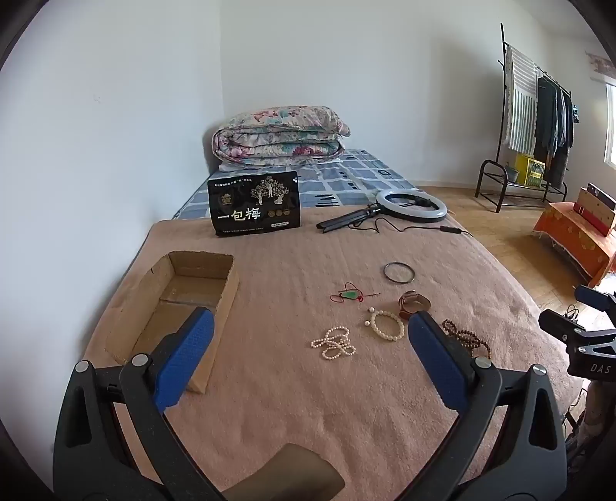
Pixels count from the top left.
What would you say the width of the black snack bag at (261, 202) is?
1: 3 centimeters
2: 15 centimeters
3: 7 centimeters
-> 2: 15 centimeters
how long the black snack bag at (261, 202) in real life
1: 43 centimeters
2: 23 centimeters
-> 2: 23 centimeters
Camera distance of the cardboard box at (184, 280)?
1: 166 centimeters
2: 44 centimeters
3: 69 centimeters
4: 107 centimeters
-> 2: 44 centimeters
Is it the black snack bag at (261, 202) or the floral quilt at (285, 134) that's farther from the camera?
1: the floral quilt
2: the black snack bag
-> 1: the floral quilt
